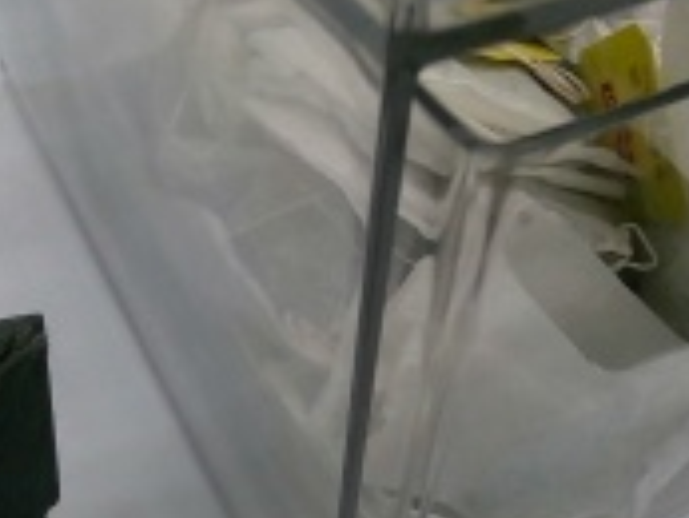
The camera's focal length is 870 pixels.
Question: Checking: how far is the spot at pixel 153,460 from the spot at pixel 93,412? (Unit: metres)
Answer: About 0.016 m.

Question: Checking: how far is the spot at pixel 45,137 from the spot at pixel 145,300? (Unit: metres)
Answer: About 0.058 m.

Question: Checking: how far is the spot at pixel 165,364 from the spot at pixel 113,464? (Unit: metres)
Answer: About 0.023 m.

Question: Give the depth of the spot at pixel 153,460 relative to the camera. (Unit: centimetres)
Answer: 15.6 cm, roughly.

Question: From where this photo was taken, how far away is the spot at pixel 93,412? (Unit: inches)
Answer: 6.4 in.

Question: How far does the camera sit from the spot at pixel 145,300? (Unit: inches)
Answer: It's 6.8 in away.

